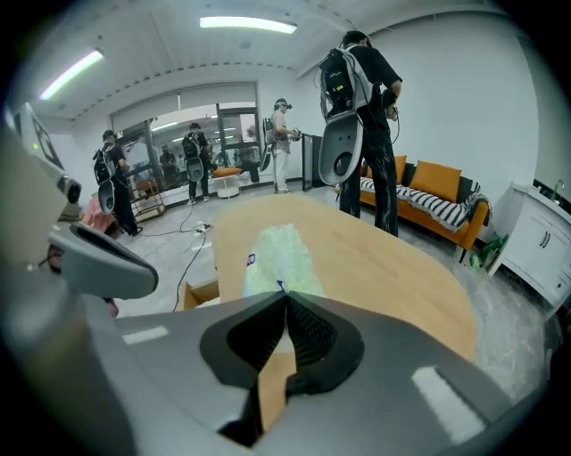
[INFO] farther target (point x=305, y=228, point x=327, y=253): point x=305, y=228
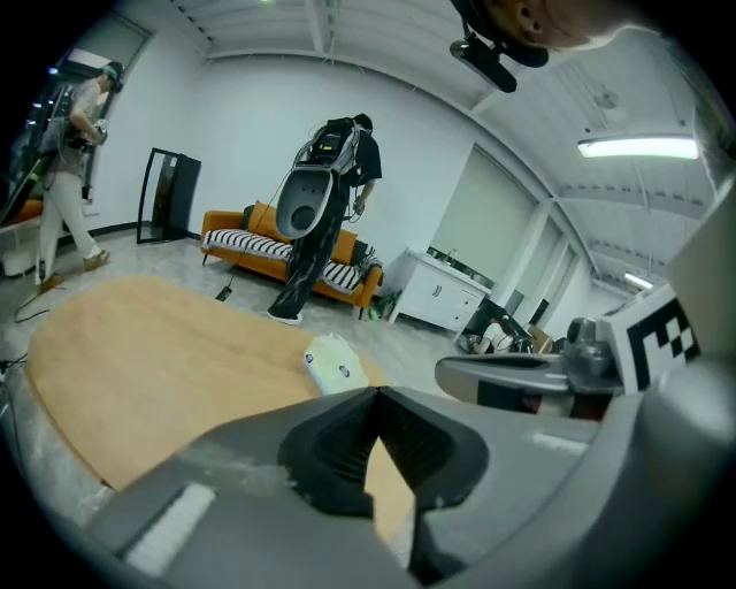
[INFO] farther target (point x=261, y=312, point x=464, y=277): point x=464, y=277
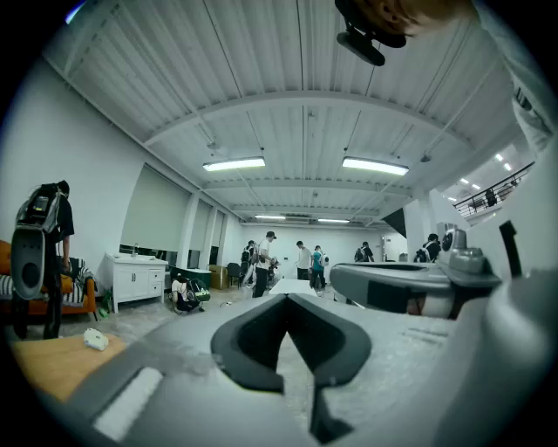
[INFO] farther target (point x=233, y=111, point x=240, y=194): point x=240, y=194
